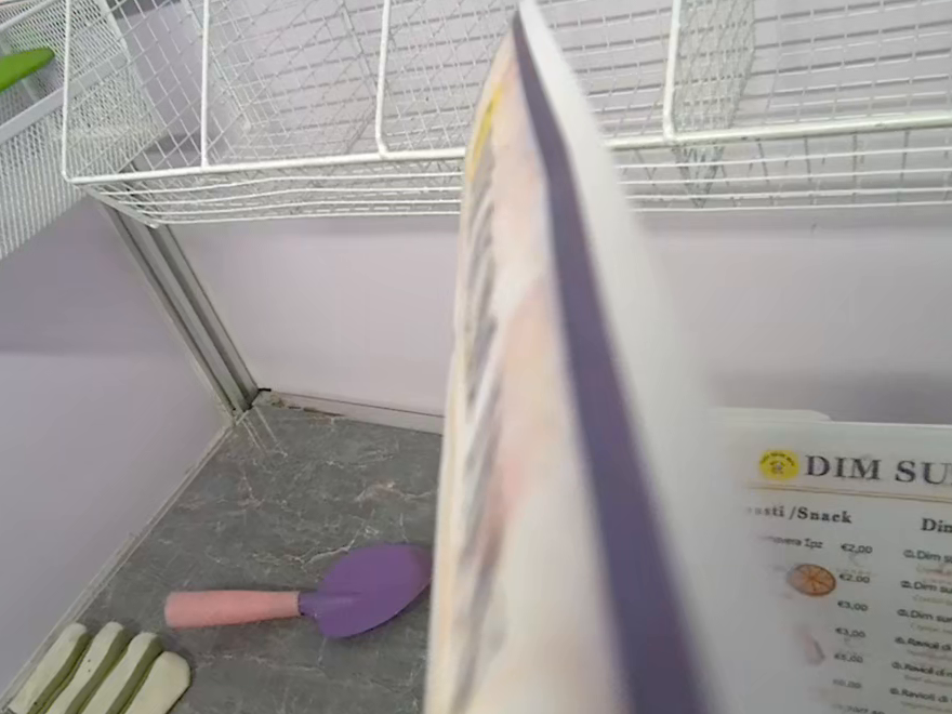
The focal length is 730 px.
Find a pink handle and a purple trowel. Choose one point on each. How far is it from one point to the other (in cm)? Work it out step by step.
Pink handle: at (192, 607), depth: about 54.7 cm
Purple trowel: at (372, 580), depth: about 54.6 cm
Gap in the image plane: about 13.8 cm
Depth gap = 54.7 - 54.6 = 0.1 cm
Distance = sqrt(gap in the image plane^2 + depth gap^2) = sqrt(13.8^2 + 0.1^2) = 13.8 cm
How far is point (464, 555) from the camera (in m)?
0.093
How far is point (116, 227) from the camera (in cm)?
67.9
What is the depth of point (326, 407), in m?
0.732
